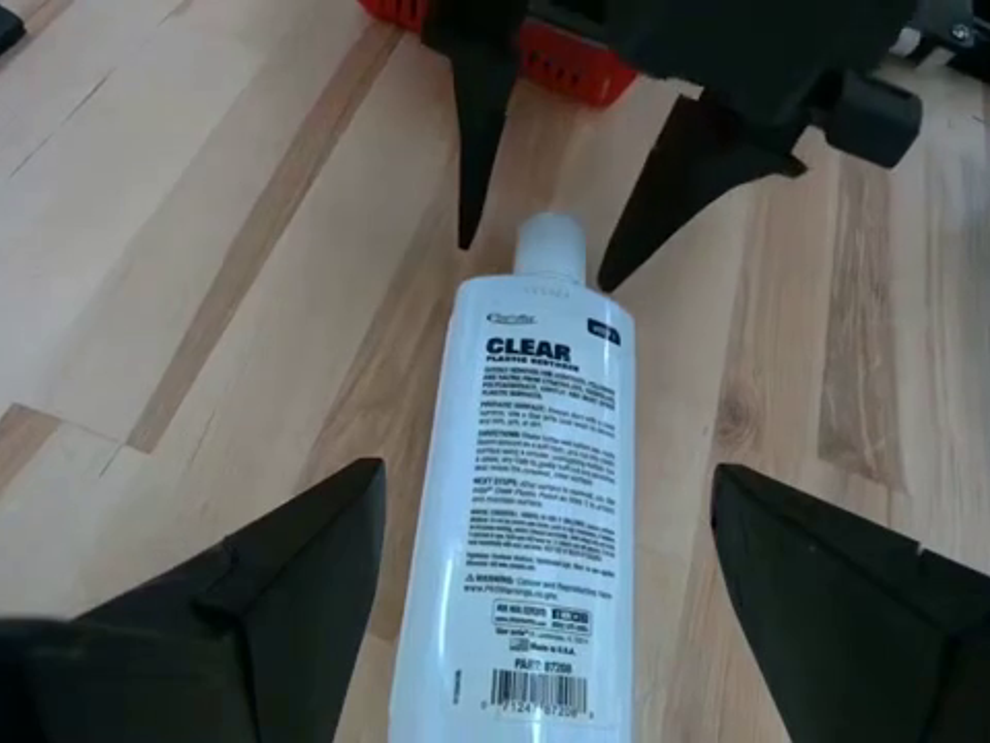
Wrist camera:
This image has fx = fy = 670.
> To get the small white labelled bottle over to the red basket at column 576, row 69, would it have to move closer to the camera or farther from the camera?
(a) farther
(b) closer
(a) farther
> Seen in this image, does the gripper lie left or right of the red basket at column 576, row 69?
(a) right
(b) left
(b) left
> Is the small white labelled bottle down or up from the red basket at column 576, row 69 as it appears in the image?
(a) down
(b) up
(a) down
